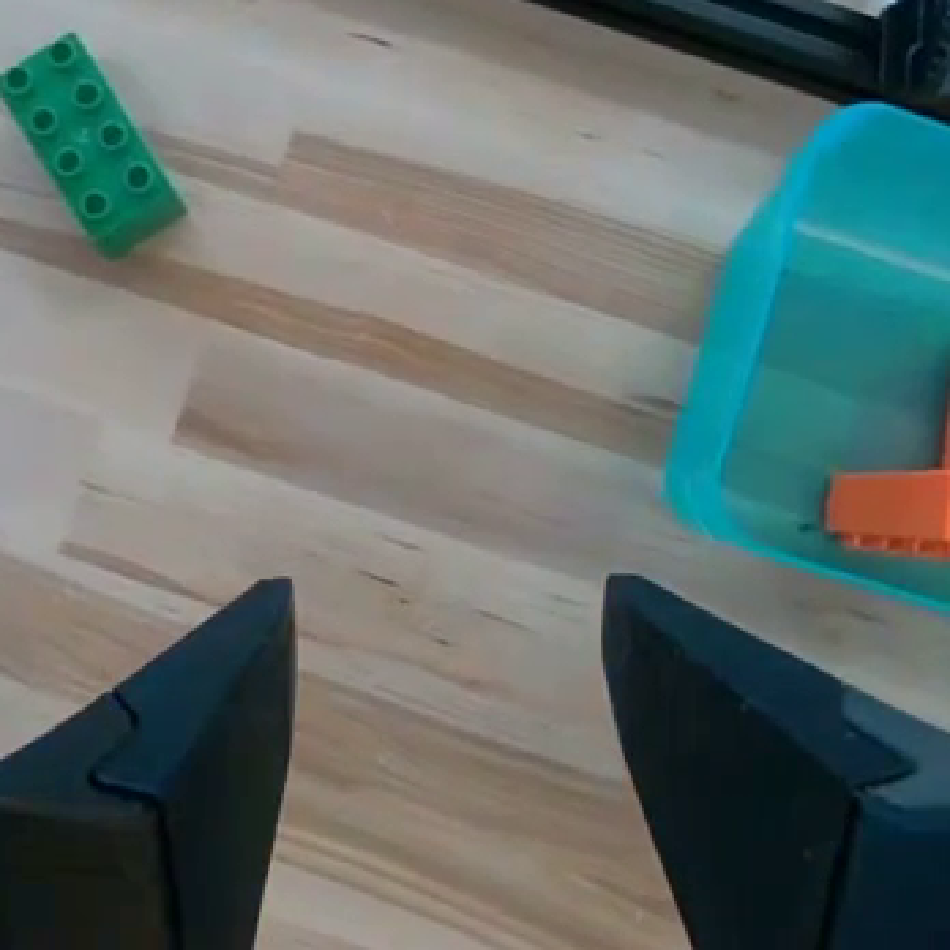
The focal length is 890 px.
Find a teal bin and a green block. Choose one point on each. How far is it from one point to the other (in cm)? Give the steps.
Teal bin: at (926, 230), depth ≈ 29.7 cm
Green block: at (61, 99), depth ≈ 28.4 cm
Difference across the image ≈ 28.9 cm
Depth difference = 29.7 − 28.4 = 1.3 cm
Straight-line distance = √(difference across the image² + depth difference²) = √(28.9² + 1.3²) = 28.9 cm
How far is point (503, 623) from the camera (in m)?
0.29
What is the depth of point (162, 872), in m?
0.06
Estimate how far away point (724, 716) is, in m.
0.07
